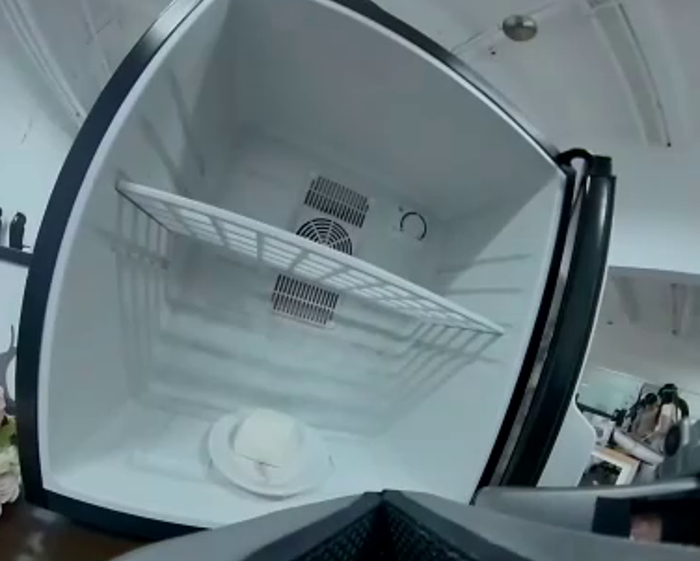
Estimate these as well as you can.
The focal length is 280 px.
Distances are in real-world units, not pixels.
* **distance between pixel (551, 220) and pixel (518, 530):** 31 cm
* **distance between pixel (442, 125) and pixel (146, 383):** 46 cm
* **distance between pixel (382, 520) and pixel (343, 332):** 33 cm
